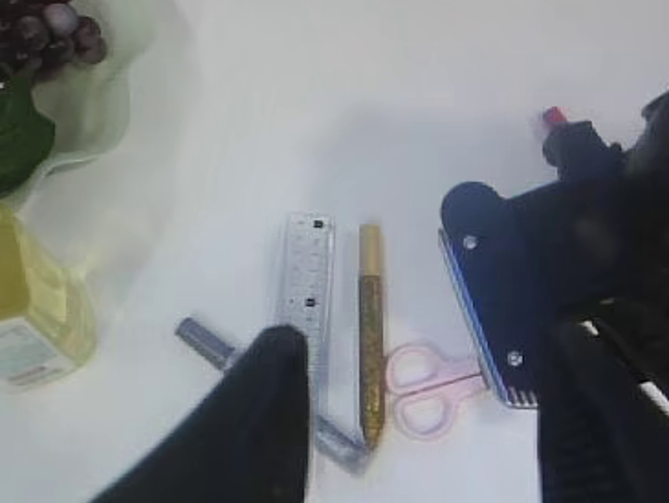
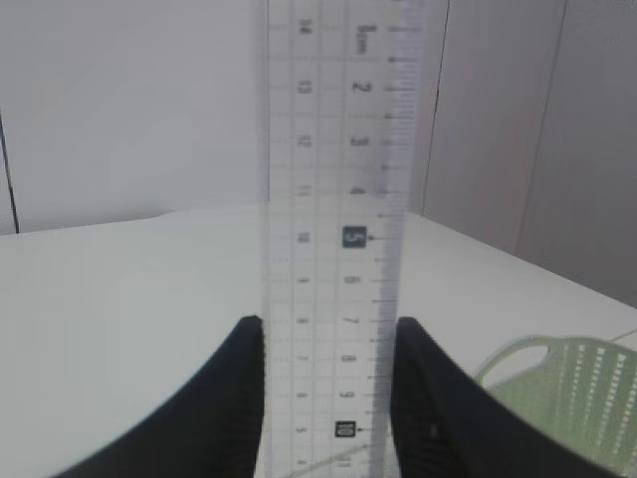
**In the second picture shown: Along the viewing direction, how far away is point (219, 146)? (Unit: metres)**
0.861 m or so.

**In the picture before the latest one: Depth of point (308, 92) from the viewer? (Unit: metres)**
I'd say 0.574 m.

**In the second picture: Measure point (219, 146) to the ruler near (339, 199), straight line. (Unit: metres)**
Around 0.794 m, point to point.

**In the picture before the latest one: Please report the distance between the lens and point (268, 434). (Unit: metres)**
0.096 m.

